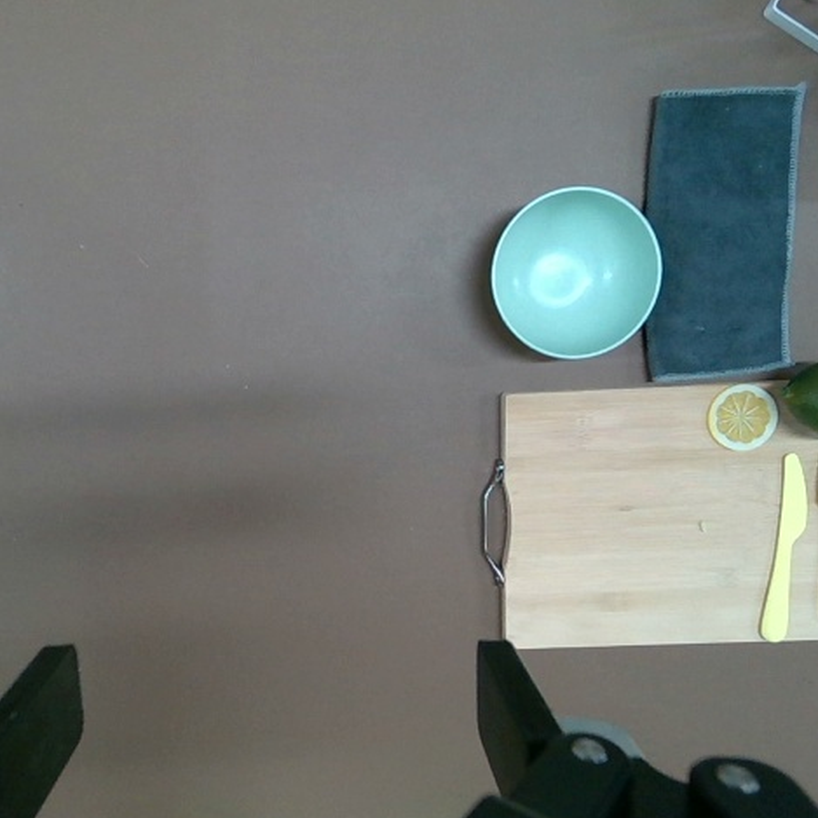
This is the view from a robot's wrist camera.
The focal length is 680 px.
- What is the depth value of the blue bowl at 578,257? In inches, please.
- 22.3 inches.
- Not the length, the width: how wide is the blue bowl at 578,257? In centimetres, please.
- 13.0 centimetres.
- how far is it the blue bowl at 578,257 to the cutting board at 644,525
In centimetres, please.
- 24.4 centimetres.
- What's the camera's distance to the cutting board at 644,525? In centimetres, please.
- 59.7 centimetres.
